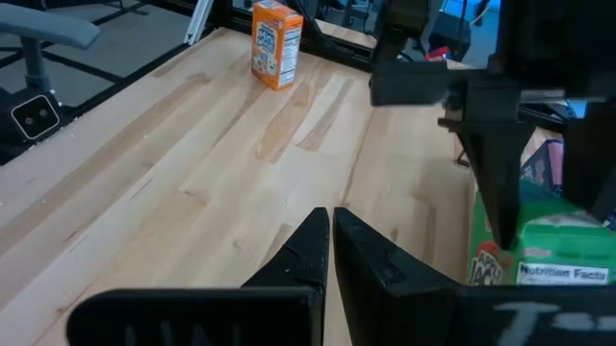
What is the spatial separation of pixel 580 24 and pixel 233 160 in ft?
1.18

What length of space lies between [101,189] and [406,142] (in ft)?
1.39

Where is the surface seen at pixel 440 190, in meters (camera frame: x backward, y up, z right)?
(-0.433, -0.027, 0.185)

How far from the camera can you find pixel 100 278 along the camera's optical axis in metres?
0.29

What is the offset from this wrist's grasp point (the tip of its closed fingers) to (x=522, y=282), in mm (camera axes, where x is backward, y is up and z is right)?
(-36, -33, 90)

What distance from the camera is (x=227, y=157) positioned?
16.41 inches

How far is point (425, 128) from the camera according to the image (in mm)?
533

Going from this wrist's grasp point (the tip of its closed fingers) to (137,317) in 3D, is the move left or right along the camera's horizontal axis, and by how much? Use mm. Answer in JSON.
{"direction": "left", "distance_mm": 29}

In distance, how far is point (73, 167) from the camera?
368mm

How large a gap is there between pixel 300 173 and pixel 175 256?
0.18m

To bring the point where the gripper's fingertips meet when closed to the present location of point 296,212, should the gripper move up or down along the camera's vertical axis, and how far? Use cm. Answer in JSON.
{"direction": "down", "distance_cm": 3.1}

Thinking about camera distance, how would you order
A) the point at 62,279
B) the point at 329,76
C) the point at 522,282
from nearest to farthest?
the point at 522,282
the point at 62,279
the point at 329,76

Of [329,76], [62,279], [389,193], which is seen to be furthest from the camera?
[329,76]

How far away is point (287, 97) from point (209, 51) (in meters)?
0.20

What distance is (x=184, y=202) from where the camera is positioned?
35.8 centimetres

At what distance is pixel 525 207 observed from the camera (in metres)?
0.15

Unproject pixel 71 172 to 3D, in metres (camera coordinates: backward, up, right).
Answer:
(-0.362, -0.001, -0.274)

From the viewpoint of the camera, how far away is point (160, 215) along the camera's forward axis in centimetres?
34.0

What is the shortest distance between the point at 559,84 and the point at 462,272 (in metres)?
0.26

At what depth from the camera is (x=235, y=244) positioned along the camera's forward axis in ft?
1.08

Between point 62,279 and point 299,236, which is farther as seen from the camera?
point 62,279

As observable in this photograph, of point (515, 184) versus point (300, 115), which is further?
point (300, 115)

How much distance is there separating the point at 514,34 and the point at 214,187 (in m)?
0.33

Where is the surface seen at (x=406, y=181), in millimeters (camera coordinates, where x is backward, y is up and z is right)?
(-437, -14, 139)

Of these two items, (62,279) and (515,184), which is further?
(62,279)

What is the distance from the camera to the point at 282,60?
20.10 inches

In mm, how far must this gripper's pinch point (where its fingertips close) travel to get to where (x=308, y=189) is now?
290
